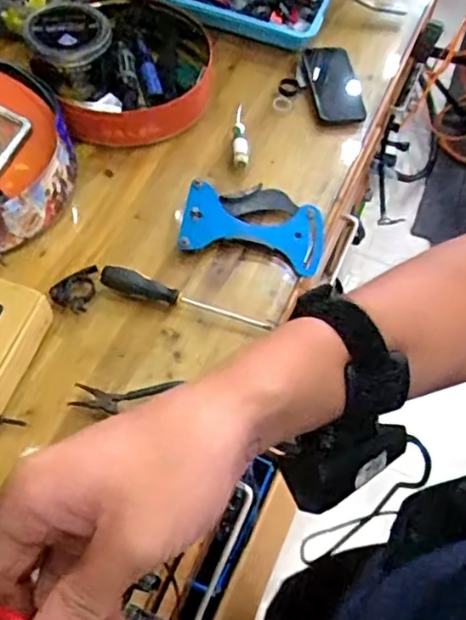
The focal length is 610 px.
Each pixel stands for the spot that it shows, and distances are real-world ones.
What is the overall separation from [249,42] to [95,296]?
572mm

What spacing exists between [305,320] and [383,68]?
1.23 meters

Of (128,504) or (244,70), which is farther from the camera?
(244,70)

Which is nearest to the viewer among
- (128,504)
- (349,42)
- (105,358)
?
(128,504)

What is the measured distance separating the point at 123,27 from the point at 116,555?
94.5 centimetres

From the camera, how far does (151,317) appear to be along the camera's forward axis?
2.526 ft

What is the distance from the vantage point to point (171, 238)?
867 mm

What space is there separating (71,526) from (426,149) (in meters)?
2.12

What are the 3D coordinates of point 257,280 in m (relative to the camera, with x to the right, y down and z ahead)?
(0.032, -0.039, 0.811)

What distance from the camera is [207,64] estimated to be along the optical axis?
101.1cm

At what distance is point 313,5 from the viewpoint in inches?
44.36

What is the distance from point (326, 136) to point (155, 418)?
80.9 centimetres

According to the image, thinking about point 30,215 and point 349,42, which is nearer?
point 30,215

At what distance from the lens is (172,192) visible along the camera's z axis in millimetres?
876

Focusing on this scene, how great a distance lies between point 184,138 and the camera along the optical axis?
0.92 m

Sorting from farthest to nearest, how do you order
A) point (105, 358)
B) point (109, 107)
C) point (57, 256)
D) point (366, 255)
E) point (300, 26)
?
point (366, 255) > point (300, 26) > point (109, 107) > point (57, 256) > point (105, 358)

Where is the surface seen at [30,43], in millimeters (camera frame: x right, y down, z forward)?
(-291, -383, 885)

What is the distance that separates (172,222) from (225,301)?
146mm

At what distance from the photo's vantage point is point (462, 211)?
2.46 metres

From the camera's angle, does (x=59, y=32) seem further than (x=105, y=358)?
Yes

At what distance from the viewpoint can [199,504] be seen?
0.24 meters

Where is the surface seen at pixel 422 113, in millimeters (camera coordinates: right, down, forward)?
(623, -648, 2016)

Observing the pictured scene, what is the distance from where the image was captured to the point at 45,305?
2.424 ft
